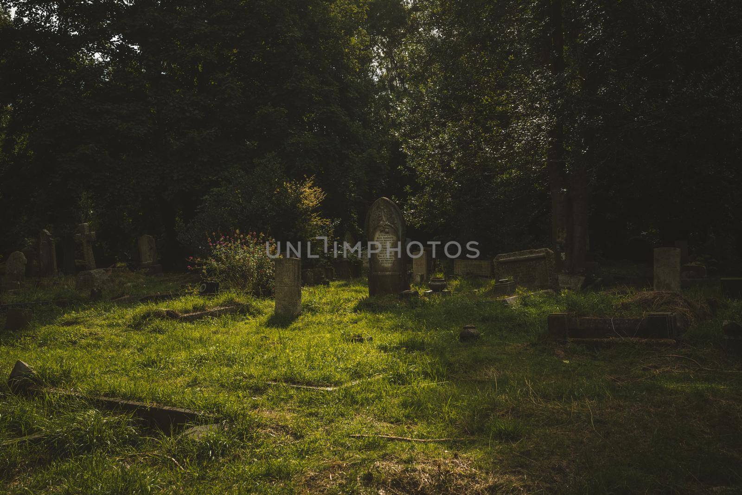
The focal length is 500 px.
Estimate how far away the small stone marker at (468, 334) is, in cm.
707.4
